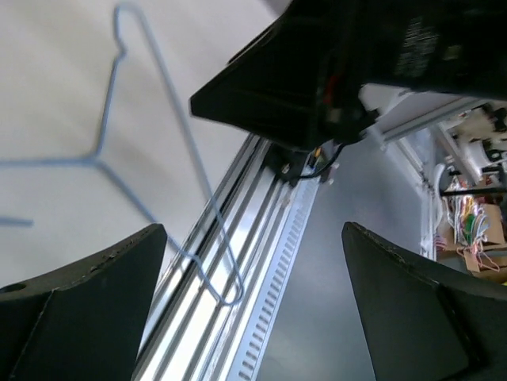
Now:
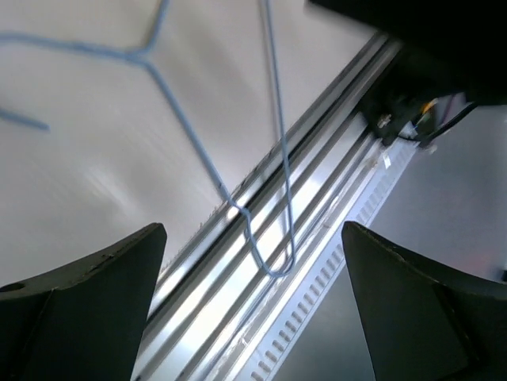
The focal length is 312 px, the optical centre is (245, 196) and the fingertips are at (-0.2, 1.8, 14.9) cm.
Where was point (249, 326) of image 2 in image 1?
[219, 352]
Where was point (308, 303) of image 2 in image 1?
[264, 323]
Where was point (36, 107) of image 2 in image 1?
[19, 209]
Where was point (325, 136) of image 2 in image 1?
[244, 189]
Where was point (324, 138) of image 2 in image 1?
[243, 191]
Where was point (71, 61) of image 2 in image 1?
[41, 172]
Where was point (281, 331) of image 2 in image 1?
[247, 351]
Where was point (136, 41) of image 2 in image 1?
[87, 150]
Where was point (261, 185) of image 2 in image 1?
[204, 236]
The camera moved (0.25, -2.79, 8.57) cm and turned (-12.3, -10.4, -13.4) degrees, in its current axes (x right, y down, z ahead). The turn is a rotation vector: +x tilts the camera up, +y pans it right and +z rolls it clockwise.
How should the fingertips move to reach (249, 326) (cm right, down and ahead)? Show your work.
Same point in image 1: (219, 352)
Lens distortion: small
Without the rotation = (219, 352) rotated by (12.3, 10.4, 13.4) degrees = (250, 272)
Parallax in y = 272 - 326 = -54 px
Pixels from centre = 272 - 196 = 76 px
Depth = (focal length × move down - pixels from centre × move ahead) / parallax = (312 × (-2.79) - 76 × 8.57) / (-54) = (-870.48 - 651.32) / (-54) = -1521.8 / (-54) = 28.2 cm
Right of the camera = (x - centre x) × depth / focal length = (249 - 245) × 28.2 / 312 = 0.4 cm
Down from the camera = (y - centre y) × depth / focal length = (326 - 196) × 28.2 / 312 = 11.8 cm
From the fingertips = (right, down, depth) - fingertips = (0.4, 11.8, 28.2) - (-0.2, 1.8, 14.9) = (0.6, 10.0, 13.3) cm
Between the fingers? no
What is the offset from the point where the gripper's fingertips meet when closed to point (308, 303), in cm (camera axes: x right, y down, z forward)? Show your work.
Same point in image 1: (264, 323)
Lens distortion: small
Without the rotation = (264, 323) rotated by (12.3, 10.4, 13.4) degrees = (297, 260)
Parallax in y = 260 - 303 = -43 px
Pixels from centre = 260 - 196 = 64 px
Depth = (focal length × move down - pixels from centre × move ahead) / parallax = (312 × (-2.79) - 64 × 8.57) / (-43) = (-870.48 - 548.48) / (-43) = -1418.96 / (-43) = 33.0 cm
Right of the camera ≈ 6.8 cm
Down from the camera ≈ 11.4 cm
From the fingertips = (right, down, depth) - fingertips = (6.8, 11.4, 33.0) - (-0.2, 1.8, 14.9) = (7.0, 9.6, 18.1) cm
Between the fingers? no
